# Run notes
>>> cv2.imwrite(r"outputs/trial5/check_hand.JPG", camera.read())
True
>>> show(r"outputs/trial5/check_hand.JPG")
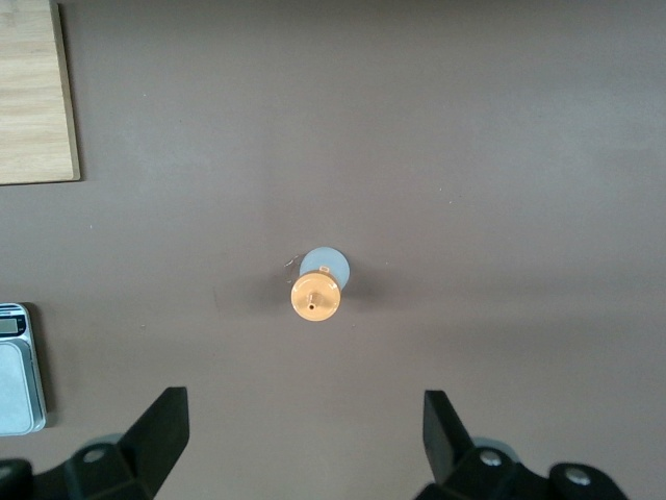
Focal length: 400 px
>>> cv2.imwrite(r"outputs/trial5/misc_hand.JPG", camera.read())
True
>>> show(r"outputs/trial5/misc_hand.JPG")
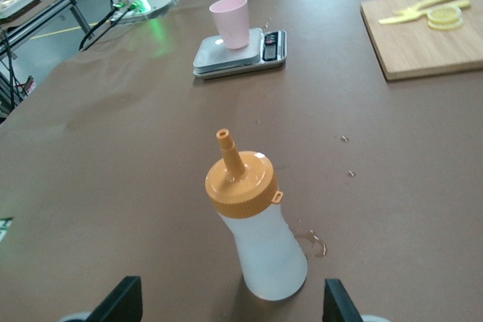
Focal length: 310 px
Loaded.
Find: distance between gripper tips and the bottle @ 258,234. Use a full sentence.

From the fingertips, the distance to the bottle @ 258,234 comes to 81 mm.

